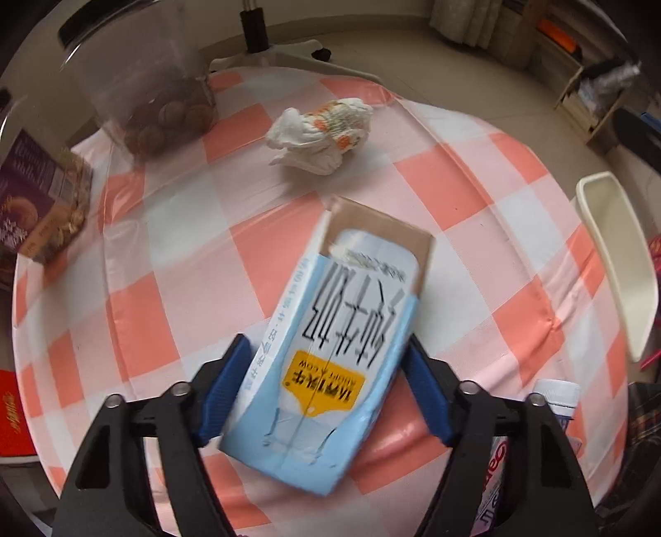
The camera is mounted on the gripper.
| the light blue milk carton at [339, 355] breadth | 5.1 cm |
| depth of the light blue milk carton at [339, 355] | 8.7 cm |
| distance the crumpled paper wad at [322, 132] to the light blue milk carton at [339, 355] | 11.0 cm |
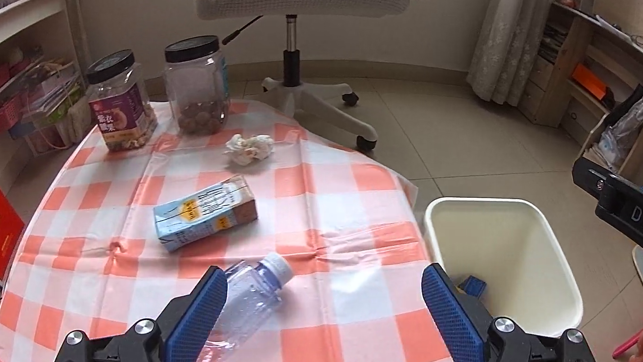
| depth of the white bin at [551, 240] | 31.1 cm |
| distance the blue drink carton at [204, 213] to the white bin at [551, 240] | 47.6 cm |
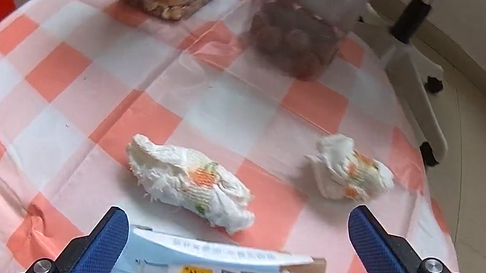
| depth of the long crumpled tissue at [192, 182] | 16.1 cm |
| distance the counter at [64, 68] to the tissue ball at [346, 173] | 25.6 cm |
